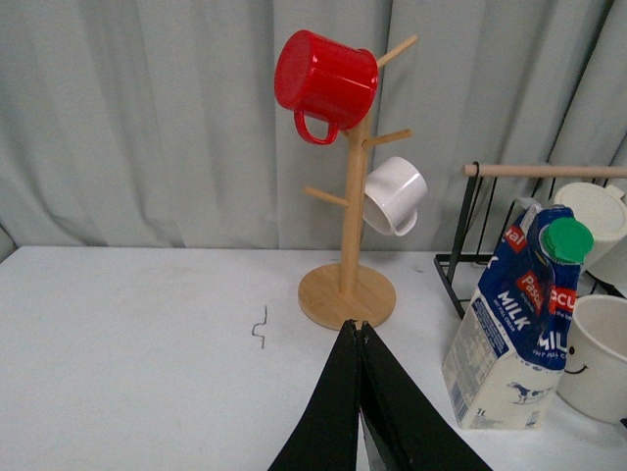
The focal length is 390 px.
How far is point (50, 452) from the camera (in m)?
0.33
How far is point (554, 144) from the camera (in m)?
0.51
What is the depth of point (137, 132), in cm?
48.5
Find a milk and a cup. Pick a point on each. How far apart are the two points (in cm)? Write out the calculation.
Milk: at (517, 334), depth ≈ 30.1 cm
Cup: at (599, 358), depth ≈ 33.8 cm
Gap in the image plane ≈ 9.6 cm
Depth gap = 33.8 - 30.1 = 3.7 cm
Total distance = √(gap in the image plane² + depth gap²) = √(9.6² + 3.7²) = 10.3 cm
